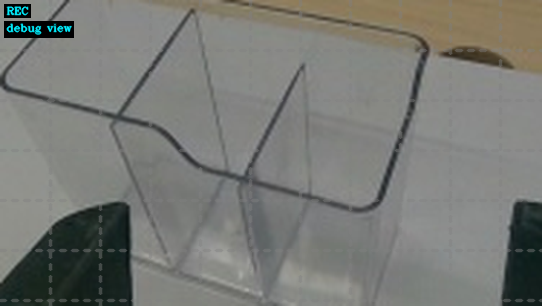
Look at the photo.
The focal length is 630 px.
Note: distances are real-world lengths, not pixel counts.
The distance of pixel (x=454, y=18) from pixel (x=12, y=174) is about 11 inches.
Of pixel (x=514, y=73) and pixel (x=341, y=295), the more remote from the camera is pixel (x=514, y=73).
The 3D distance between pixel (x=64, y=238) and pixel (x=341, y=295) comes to 6 inches.
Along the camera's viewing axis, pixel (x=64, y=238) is 3 inches out.
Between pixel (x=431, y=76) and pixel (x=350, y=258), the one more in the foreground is pixel (x=350, y=258).
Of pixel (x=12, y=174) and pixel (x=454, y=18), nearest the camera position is pixel (x=12, y=174).
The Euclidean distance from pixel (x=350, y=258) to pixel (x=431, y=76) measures 6 inches.
